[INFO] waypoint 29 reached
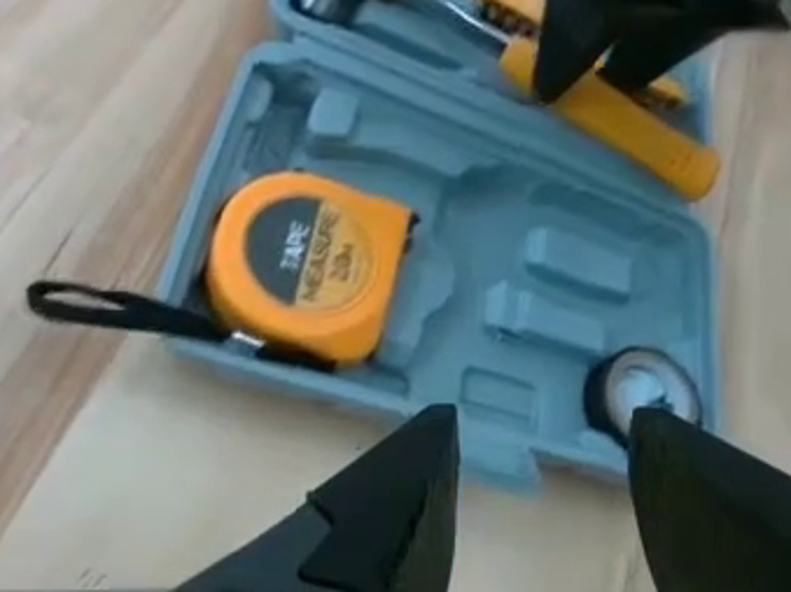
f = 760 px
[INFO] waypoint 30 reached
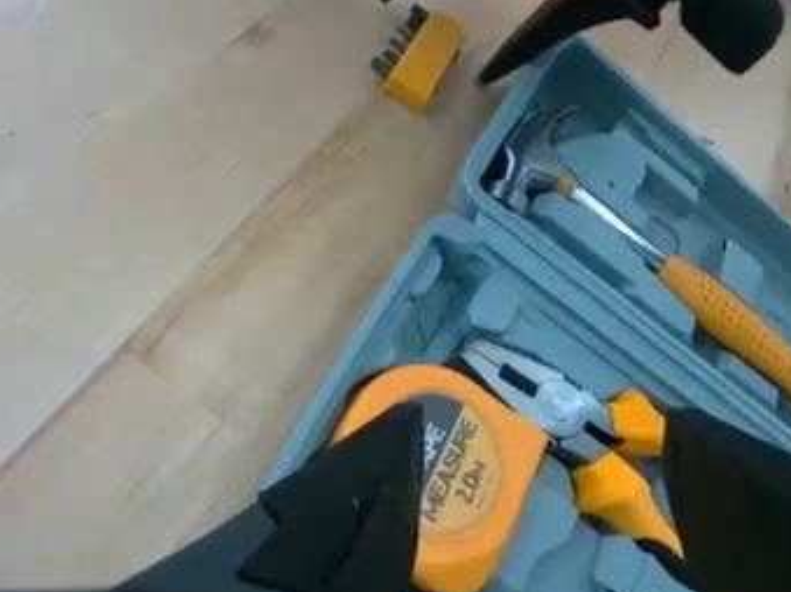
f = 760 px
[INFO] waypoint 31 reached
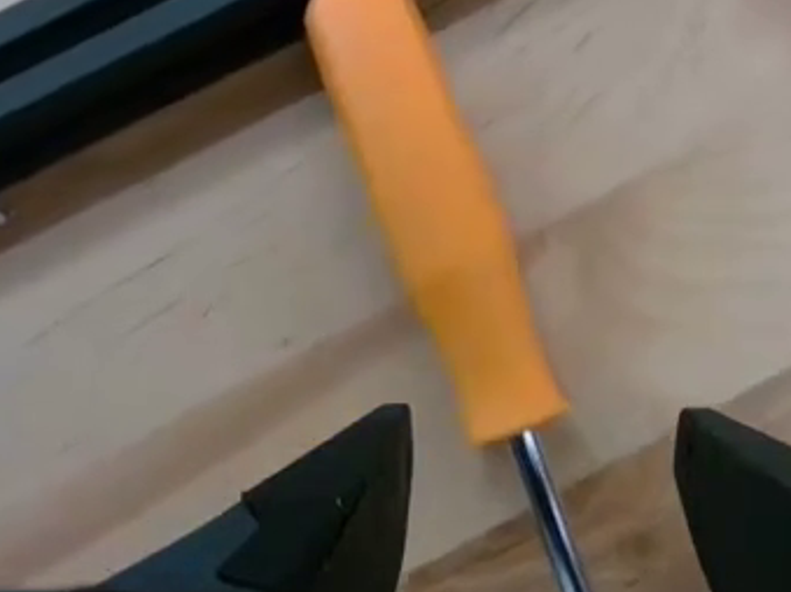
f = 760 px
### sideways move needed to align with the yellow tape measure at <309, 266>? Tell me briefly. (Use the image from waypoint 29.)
Should be 67 mm left.

